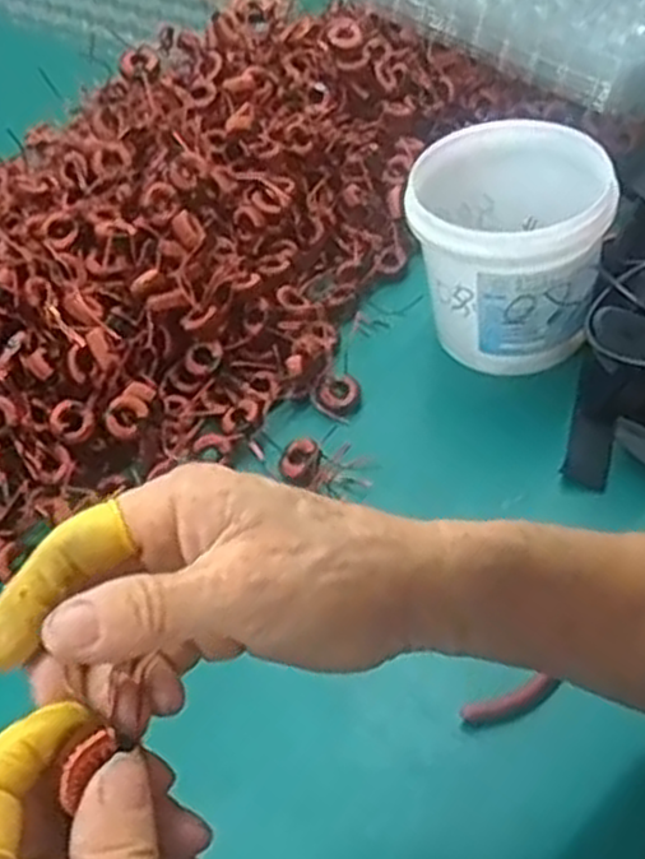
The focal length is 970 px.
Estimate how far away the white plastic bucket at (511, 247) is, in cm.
63.4
